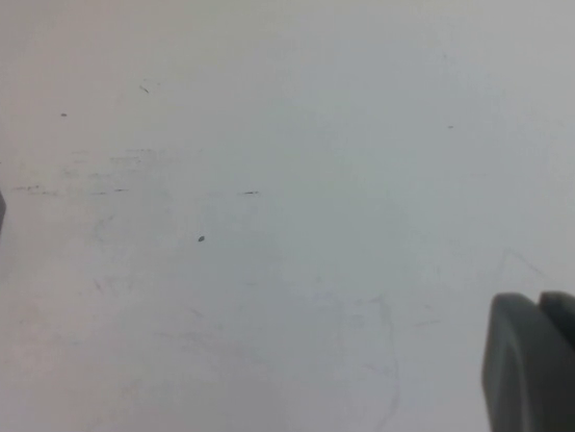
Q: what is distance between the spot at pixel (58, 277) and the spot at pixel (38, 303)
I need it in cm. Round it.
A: 2
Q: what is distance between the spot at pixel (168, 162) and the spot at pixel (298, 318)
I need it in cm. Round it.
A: 15
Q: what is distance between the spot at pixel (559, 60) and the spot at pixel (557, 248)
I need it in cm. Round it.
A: 21
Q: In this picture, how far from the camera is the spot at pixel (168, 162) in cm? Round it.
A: 39
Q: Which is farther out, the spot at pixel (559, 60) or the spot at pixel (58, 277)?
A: spot at pixel (559, 60)
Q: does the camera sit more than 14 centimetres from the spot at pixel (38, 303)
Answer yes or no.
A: Yes.
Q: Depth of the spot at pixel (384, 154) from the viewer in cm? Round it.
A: 39
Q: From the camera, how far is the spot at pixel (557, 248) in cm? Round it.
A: 32
